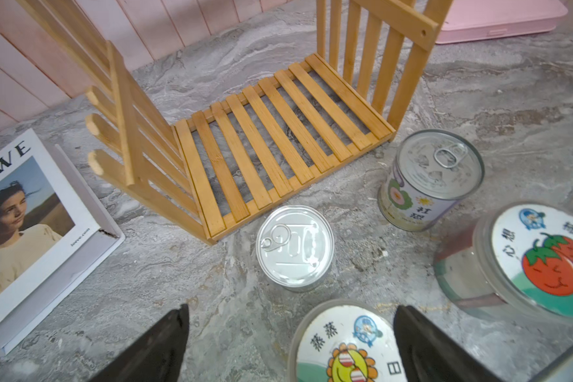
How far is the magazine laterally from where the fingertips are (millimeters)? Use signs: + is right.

-320

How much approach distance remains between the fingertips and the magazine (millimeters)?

179

